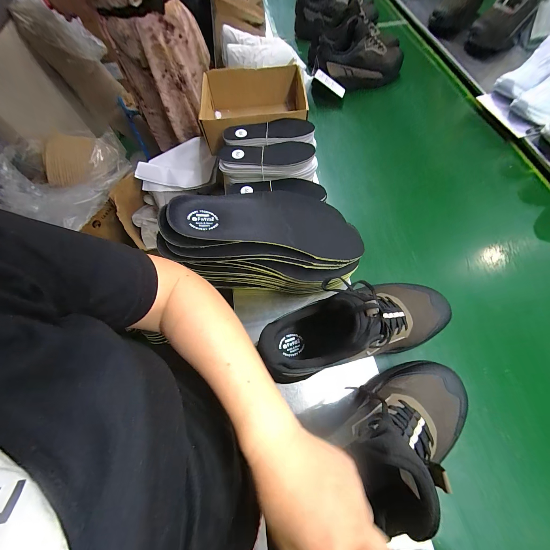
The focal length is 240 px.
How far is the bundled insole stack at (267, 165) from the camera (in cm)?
52.9
